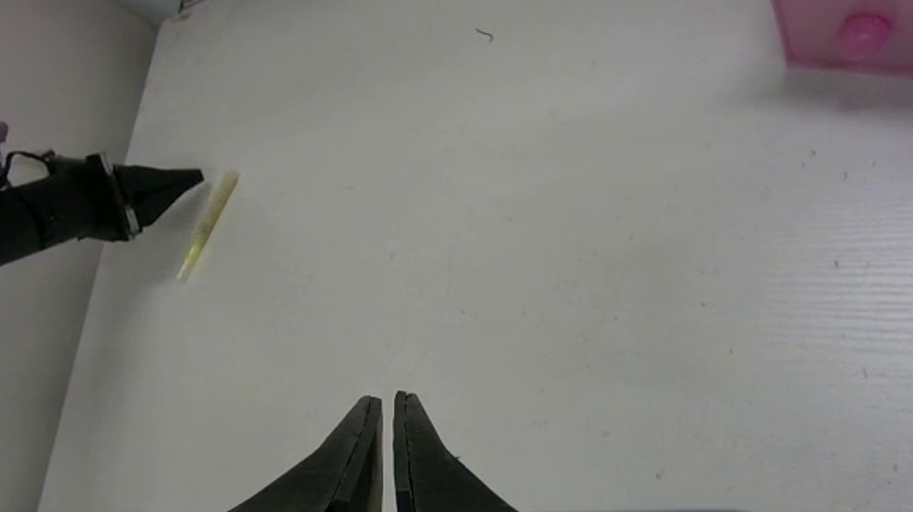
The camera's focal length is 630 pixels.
**Question:** So is the pink bin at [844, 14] left of the fingers, or right of them? Use a full sentence.
**Answer:** Relative to my fingers, the pink bin is on my right.

**Question:** I need the approach-axis distance from the fingertips to the pink bin. Use a full sentence.
**Answer:** Projected onto the approach axis, the distance from the fingertips to the pink bin comes to 0.195 m.

